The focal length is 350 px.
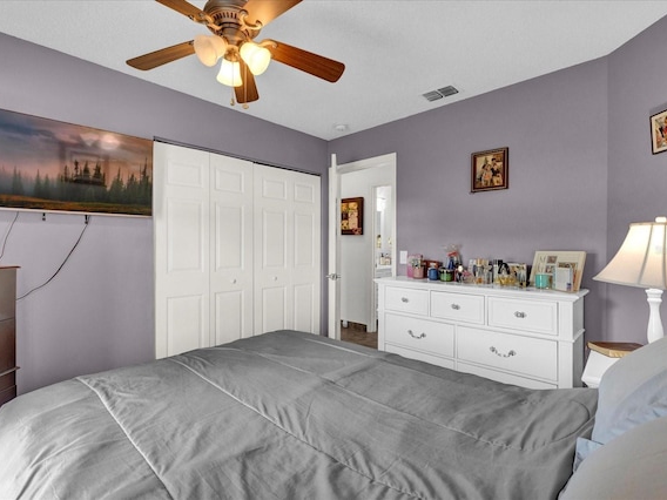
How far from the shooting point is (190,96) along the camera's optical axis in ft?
9.80

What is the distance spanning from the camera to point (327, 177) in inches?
166

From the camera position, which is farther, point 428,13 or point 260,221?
point 260,221

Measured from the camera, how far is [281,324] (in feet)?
12.3

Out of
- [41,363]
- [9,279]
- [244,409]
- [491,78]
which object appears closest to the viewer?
[244,409]

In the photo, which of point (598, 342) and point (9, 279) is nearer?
point (9, 279)

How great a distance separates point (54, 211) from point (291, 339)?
5.83 feet

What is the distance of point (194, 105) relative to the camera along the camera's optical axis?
3013 mm

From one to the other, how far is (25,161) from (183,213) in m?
1.05

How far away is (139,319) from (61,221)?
0.88 meters

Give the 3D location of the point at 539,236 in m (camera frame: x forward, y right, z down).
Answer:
(2.76, 1.58, -0.10)

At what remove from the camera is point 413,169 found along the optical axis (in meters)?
3.49

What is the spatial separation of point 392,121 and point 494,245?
1609mm

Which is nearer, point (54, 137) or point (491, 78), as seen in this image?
point (54, 137)

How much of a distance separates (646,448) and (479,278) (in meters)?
2.47

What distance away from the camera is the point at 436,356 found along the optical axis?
2.80 meters

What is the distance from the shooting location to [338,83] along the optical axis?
2.78m

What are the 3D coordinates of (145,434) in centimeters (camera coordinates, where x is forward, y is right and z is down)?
(104, -56, 55)

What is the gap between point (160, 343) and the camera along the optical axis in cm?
281

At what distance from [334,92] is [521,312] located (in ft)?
7.22

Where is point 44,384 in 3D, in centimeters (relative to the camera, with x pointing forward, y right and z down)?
(226, -189, 88)

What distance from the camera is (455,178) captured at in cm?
322

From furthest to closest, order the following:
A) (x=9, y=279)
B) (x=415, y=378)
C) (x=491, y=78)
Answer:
(x=491, y=78) → (x=9, y=279) → (x=415, y=378)
